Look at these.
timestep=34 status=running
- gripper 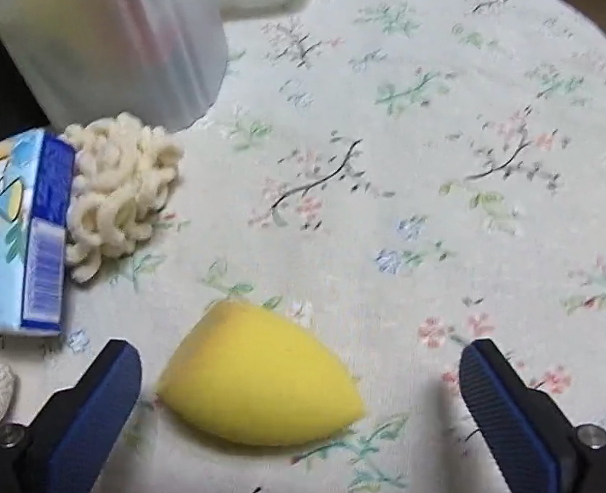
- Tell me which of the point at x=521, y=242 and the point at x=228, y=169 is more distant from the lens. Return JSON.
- {"value": "point at x=228, y=169"}
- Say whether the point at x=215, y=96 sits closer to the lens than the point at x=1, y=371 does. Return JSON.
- {"value": false}
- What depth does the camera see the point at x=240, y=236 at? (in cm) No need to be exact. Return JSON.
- {"value_cm": 17}
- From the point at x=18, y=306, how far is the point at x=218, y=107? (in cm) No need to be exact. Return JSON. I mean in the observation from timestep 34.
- {"value_cm": 14}
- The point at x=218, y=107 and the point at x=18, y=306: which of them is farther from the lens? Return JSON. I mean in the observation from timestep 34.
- {"value": "point at x=218, y=107"}
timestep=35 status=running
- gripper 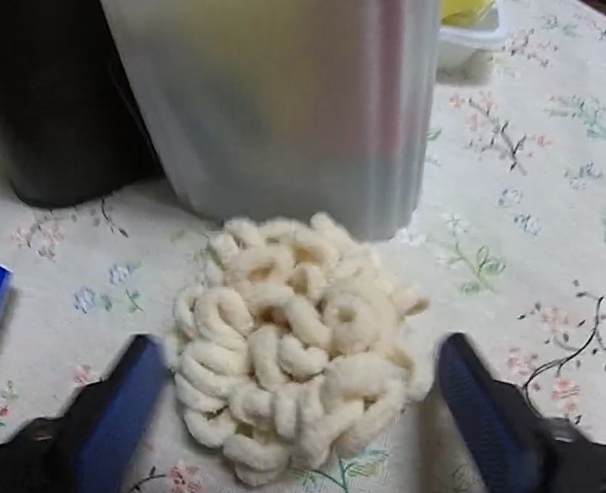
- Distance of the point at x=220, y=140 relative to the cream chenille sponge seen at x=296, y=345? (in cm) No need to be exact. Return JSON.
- {"value_cm": 7}
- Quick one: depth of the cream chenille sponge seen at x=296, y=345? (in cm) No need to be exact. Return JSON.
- {"value_cm": 10}
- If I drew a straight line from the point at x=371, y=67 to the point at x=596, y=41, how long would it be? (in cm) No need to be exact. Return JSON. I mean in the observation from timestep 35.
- {"value_cm": 28}
